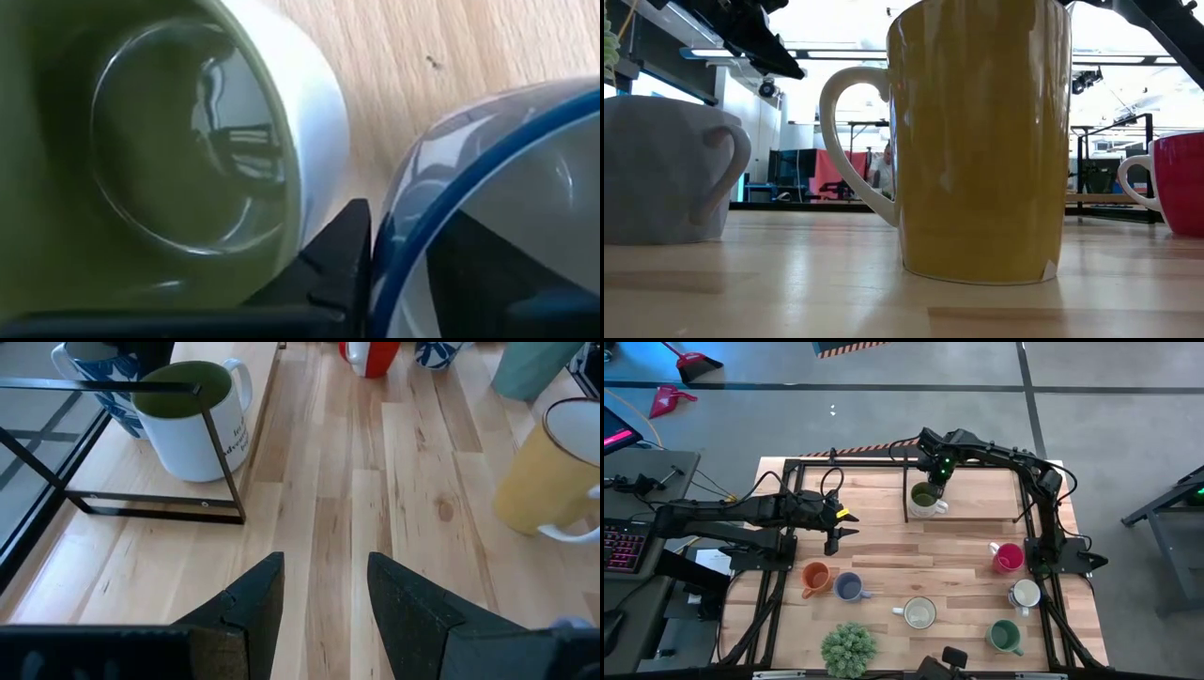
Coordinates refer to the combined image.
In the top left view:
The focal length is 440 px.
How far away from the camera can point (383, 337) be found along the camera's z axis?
77 mm

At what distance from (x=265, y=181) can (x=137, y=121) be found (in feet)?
0.159

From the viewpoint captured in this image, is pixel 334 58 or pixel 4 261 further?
pixel 334 58

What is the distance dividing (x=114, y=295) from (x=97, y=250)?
0.017 metres

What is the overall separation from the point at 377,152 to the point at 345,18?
0.163 ft

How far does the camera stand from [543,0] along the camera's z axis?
142 mm

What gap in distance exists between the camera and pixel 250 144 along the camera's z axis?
6.19 inches

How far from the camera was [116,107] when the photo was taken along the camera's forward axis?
0.159 meters

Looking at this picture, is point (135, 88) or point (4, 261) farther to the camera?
point (135, 88)

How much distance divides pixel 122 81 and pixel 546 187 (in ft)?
0.458

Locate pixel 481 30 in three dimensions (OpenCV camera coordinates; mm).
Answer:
(64, -49, 147)

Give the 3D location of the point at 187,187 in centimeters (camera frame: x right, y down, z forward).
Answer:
(-3.9, 0.6, 16.2)

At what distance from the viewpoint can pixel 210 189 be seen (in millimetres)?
161

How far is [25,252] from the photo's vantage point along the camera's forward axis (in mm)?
127

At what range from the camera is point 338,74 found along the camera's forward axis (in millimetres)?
158

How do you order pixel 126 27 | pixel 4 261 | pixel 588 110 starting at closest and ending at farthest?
1. pixel 588 110
2. pixel 4 261
3. pixel 126 27

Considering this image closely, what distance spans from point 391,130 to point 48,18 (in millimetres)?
107

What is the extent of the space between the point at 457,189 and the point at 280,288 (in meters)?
0.031

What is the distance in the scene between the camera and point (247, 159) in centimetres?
15.8

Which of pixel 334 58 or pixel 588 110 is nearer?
pixel 588 110

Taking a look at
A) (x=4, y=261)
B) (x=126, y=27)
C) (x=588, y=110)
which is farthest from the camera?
(x=126, y=27)

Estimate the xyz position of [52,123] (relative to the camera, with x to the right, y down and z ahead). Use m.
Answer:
(-0.075, -0.014, 0.145)

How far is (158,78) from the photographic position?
0.510 ft
